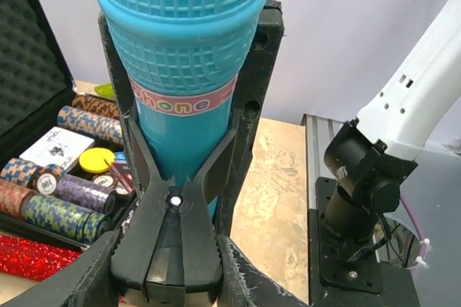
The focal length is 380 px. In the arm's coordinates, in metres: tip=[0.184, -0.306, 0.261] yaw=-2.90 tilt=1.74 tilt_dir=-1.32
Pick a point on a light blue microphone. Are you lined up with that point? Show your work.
Light blue microphone: at (181, 11)
Going straight down, the gripper lands at: (168, 245)
Error right in the picture ≈ -0.001 m
Error up in the picture ≈ -0.002 m
Picture right, in the arm's axes = (cos(yaw), sin(yaw)) = (cos(-2.90), sin(-2.90)) = (-0.971, -0.239)
Picture up, in the arm's axes = (-sin(yaw), cos(yaw)) = (0.239, -0.971)
Move = error right × picture right + error up × picture up = -0.001 × (-0.971, -0.239) + (-0.002) × (0.239, -0.971) = (0.000, 0.002) m
Target = tip + move = (0.184, -0.306) + (0.000, 0.002) = (0.184, -0.304) m
Length of the move = √(0.000² + 0.002²) = 0.002 m
Lined up (within 0.02 m)? 0.002 < 0.02, so yes
